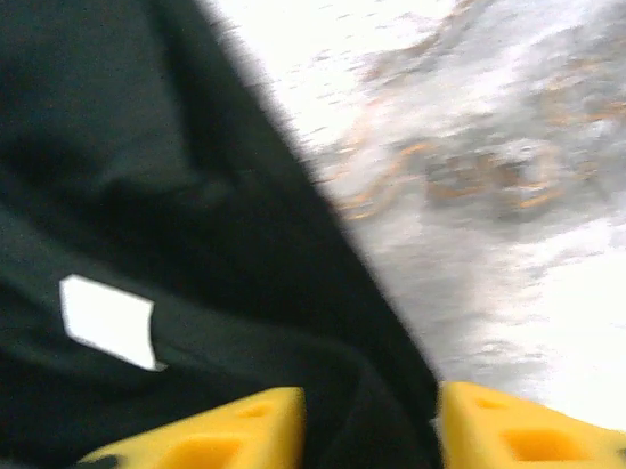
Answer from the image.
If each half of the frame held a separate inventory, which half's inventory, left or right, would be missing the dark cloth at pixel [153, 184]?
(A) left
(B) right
(B) right
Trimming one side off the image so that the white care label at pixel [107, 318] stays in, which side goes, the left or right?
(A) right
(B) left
(A) right
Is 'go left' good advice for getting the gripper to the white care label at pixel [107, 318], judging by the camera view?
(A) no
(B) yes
(B) yes
